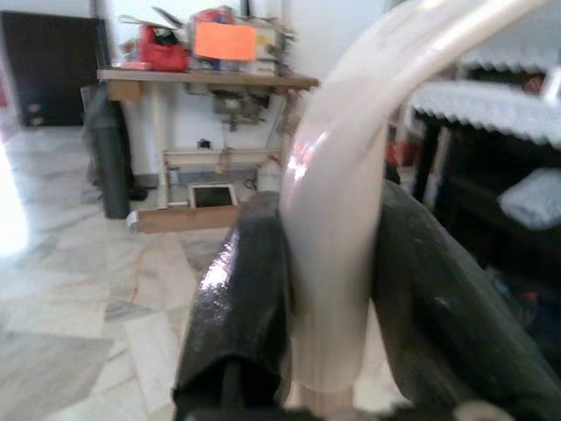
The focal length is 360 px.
Need to know how much deeper the spot at (6,261) is than the spot at (363,243). Use cm. -> 124.2
Depth of the spot at (353,174) from the viewer (cm)? -> 6.4
Does the spot at (95,306) fall at a range of less than 300 cm from the camera? -> Yep
Is the spot at (341,216) more than 5.1 cm from where the picture was taken? -> Yep
How much farther from the viewer is the spot at (59,369) than the spot at (312,325) (cm)? -> 84.5
